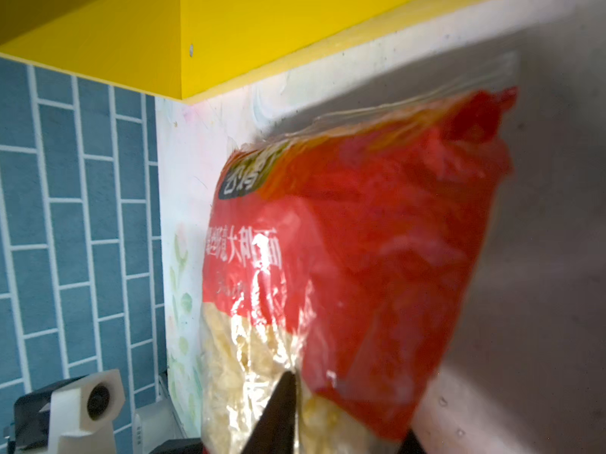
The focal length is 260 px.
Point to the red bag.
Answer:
(370,235)

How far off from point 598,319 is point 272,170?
10.6 cm

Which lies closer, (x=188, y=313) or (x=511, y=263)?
(x=511, y=263)

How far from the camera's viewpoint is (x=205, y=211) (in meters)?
0.285

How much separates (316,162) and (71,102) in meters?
0.492

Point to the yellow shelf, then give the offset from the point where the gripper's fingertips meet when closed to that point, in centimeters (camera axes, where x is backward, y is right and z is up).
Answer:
(272, 39), offset (-6.1, -2.5, 15.5)

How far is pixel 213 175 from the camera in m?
0.263

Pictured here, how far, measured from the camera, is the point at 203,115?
27.2 cm

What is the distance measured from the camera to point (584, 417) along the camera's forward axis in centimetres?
6.4

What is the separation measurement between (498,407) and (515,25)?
117 mm

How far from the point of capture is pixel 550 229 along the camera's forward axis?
6.9cm

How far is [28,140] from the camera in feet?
1.279

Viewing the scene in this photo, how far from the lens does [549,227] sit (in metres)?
0.069

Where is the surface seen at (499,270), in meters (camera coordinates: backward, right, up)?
(-0.080, 0.066, -0.014)

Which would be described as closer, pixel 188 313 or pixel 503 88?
pixel 503 88

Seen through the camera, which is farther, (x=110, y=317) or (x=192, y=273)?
(x=110, y=317)

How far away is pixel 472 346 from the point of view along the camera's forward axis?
0.284 ft

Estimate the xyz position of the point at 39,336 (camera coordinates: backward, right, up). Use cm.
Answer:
(-42.2, -39.5, -15.5)
